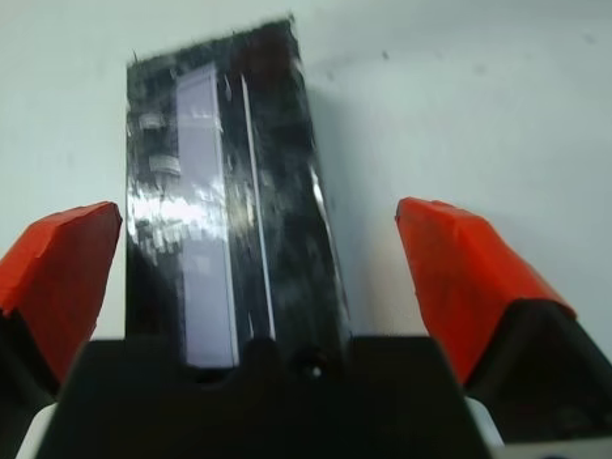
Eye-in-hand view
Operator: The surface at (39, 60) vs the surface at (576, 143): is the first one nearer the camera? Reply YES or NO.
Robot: NO
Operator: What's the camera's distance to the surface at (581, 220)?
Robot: 0.123 m
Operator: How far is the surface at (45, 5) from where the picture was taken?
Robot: 0.183 m
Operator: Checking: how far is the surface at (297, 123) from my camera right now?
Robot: 0.110 m
